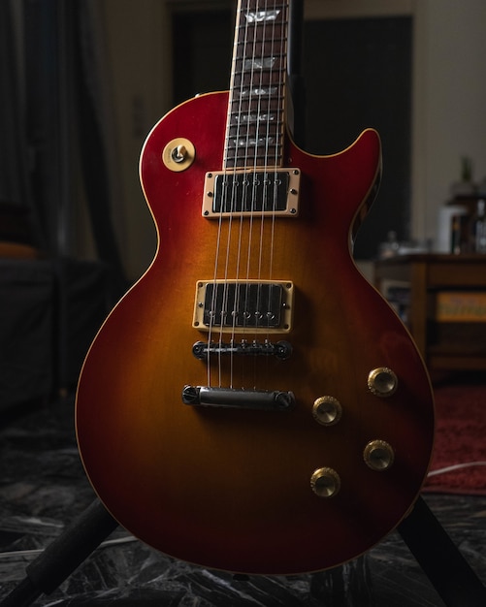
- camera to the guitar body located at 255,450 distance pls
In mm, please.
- Depth: 834 millimetres.
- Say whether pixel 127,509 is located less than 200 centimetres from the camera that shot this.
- yep
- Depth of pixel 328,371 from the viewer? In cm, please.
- About 83 centimetres.
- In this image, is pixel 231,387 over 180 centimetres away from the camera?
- nope
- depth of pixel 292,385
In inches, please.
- Around 33 inches.
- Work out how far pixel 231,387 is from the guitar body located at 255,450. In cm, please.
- 6 centimetres or so.
